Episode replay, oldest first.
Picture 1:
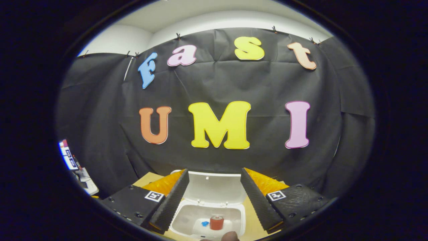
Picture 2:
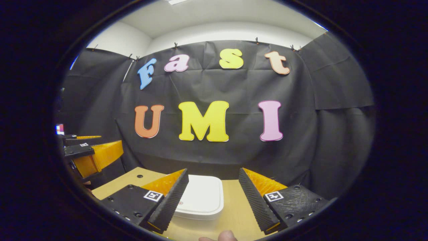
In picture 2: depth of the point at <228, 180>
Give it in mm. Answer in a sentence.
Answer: The point at <228, 180> lies at roughly 707 millimetres from the camera.
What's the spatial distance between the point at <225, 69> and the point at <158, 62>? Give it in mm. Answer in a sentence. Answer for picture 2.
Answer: The distance of the point at <225, 69> from the point at <158, 62> is about 655 millimetres.
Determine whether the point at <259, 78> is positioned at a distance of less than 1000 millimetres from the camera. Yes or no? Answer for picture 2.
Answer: Yes.
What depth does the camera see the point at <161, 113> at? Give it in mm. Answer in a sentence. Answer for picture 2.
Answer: The distance between the camera and the point at <161, 113> comes out to 735 millimetres.
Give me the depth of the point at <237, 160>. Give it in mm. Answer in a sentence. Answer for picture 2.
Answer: From the look of it, the point at <237, 160> is 673 millimetres from the camera.
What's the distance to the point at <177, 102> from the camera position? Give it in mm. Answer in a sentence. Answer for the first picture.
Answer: The depth of the point at <177, 102> is 624 millimetres.
